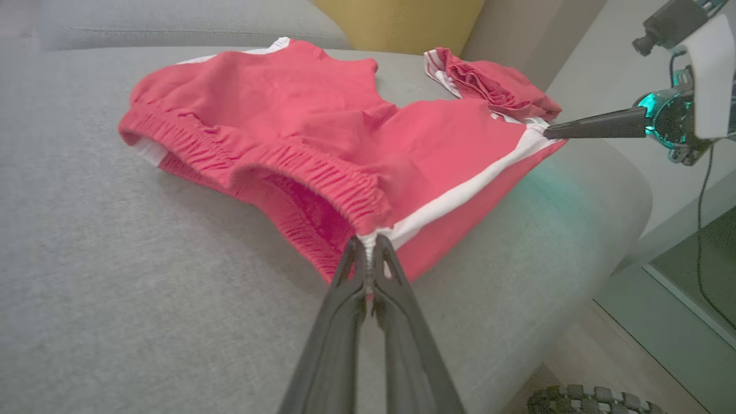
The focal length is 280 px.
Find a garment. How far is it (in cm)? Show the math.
Pixel: (275, 114)
Opposite edges: (134, 148), (526, 174)
Size in the image = √((526 - 134)² + (174 - 148)²) = 393 px
Real size ≈ 30.5 cm
Distance = focal length × real size / size in the image = 280 × 30.5 / 393 = 21.7 cm
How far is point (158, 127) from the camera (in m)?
0.154
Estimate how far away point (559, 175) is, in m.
0.357
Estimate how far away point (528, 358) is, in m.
0.203
